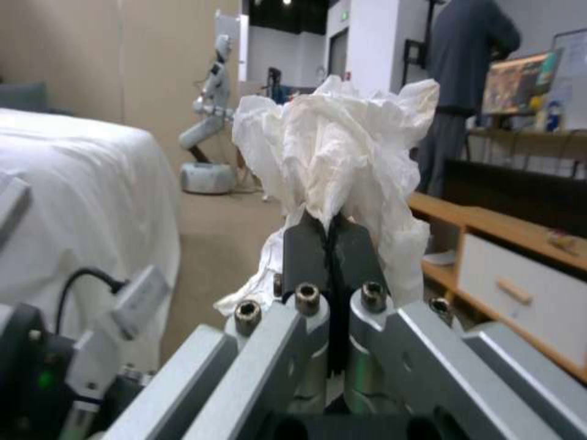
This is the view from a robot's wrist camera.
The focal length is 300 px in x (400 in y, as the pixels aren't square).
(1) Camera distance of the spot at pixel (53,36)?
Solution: 3.06 meters
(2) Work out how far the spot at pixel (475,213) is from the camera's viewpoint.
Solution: 1.31 meters
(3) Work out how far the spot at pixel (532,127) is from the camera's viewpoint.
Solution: 2.14 meters
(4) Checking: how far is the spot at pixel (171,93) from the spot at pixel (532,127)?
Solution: 3.43 meters
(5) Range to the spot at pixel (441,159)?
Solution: 2.11 meters
